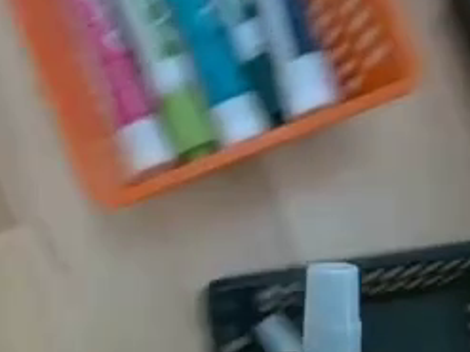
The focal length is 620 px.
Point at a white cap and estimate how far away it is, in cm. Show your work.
Pixel: (311, 80)
Edge pixels: (286, 90), (333, 75)
Apparent size = √((333 - 286)² + (90 - 75)²) = 49 px
Real size ≈ 1.7 cm
Distance = focal length × real size / apparent size = 620 × 1.7 / 49 = 21.5 cm
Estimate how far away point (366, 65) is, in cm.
21.7
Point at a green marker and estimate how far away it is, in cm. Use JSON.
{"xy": [158, 42], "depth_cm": 22.8}
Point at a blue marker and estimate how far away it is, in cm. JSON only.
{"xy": [238, 115], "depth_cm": 22.3}
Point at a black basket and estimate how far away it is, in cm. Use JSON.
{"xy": [457, 297], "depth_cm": 24.1}
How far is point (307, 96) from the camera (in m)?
0.214
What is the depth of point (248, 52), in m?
0.229
